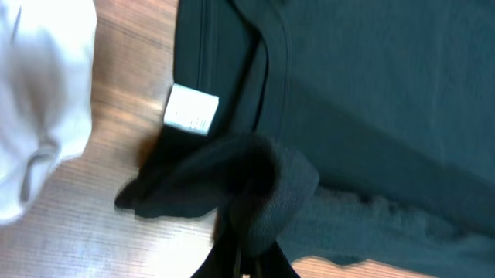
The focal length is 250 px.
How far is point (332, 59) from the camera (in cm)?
21.5
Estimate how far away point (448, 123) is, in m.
0.273
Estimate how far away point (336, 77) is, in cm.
21.9
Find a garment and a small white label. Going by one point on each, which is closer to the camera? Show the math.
Garment: pixel (353, 79), depth ≈ 22.5 cm
Small white label: pixel (191, 106), depth ≈ 18.2 cm
Depths: 18.2 < 22.5
Closer to the camera: small white label
